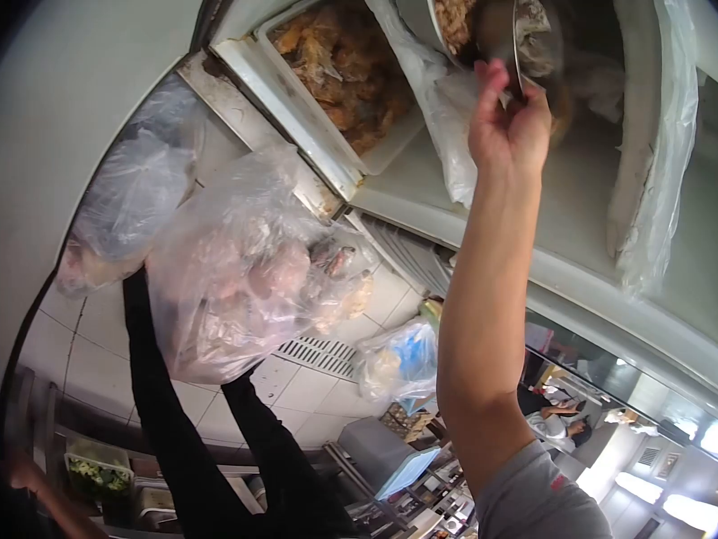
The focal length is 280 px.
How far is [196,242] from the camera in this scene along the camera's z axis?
0.477 m

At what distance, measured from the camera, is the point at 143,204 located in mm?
435

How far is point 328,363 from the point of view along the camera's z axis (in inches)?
51.40

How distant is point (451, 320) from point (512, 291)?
0.065 m

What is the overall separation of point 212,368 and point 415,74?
77.9cm

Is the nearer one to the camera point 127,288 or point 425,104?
point 425,104

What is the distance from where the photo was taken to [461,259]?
0.779 feet

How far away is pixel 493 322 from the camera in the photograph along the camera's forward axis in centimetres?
22.4

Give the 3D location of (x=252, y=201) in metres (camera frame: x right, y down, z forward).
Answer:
(-0.210, -0.131, 0.503)

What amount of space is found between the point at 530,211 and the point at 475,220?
0.050 m

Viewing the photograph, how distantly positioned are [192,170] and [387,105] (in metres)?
0.465

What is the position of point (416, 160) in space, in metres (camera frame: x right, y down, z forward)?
(0.119, -0.230, 0.546)

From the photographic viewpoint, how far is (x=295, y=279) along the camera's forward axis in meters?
0.813

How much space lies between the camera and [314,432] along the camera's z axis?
147.1cm

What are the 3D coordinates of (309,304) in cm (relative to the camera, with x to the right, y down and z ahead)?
(-16.3, 11.4, 89.1)

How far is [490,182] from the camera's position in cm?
20.4

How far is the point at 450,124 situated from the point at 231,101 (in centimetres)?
44.9

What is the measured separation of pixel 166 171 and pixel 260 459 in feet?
2.361

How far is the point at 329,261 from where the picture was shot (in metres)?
0.899
